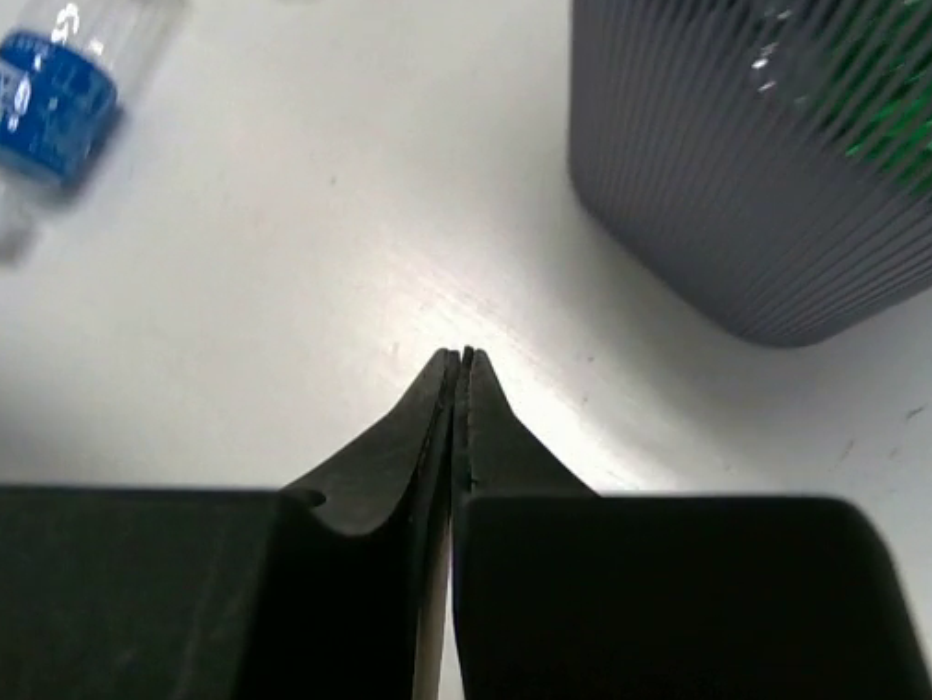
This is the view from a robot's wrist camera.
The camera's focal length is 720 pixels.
Relative to the gripper, how far over to the left or right is the blue-labelled bottle seen at (63, 74)?
=> Left 24.0 centimetres.
What's the along-axis gap between the gripper tips and the blue-labelled bottle seen at (63, 74)?
=> 26.7 centimetres.
How far must you still advance to be level with the blue label seen at (39, 105)?
=> 24.8 centimetres.
Compute the lateral displacement of the blue label seen at (39, 105) from the center of the fingertips.
=> Left 24.9 centimetres.
